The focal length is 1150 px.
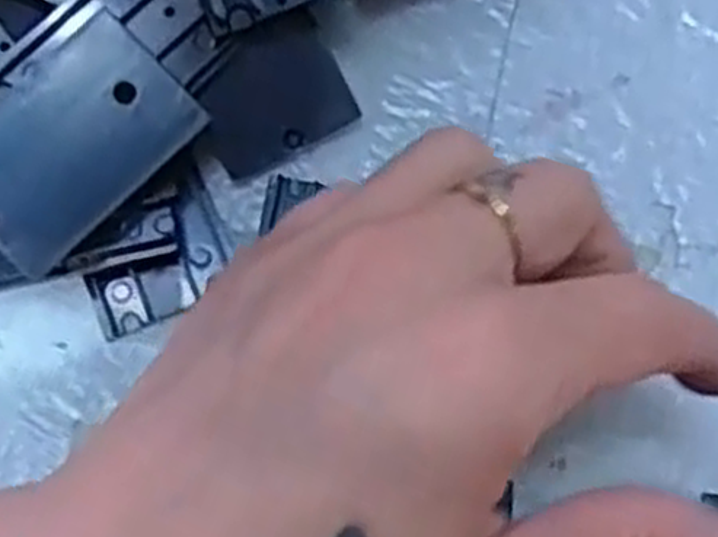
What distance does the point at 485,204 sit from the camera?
0.200 metres

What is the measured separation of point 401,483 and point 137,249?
0.128m

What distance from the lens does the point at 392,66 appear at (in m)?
0.292

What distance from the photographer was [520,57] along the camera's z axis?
293mm

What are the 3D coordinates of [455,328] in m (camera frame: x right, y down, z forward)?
(0.015, 0.009, 0.174)

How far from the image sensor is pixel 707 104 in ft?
0.948

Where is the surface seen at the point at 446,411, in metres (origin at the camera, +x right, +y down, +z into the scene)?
(0.013, 0.021, 0.170)

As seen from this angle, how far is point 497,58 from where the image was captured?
293mm

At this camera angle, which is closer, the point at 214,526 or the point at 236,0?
the point at 214,526

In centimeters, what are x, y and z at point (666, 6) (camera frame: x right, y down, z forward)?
(8.0, -6.8, 29.4)

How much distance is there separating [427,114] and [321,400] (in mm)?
132

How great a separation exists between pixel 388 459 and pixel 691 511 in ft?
0.242

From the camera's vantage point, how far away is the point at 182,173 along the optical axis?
0.279m

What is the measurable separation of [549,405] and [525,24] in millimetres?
147

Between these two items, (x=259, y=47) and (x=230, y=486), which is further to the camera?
(x=259, y=47)

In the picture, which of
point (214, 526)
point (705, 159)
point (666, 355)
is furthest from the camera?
point (705, 159)

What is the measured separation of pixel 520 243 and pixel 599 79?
10.5 centimetres

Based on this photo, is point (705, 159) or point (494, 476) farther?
point (705, 159)

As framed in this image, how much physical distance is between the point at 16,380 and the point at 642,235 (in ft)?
0.513

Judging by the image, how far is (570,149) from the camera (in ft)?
0.942

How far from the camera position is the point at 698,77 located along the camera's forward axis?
0.290 metres

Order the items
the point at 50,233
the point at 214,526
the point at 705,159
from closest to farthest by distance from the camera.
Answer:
1. the point at 214,526
2. the point at 50,233
3. the point at 705,159

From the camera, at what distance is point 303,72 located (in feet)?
0.923
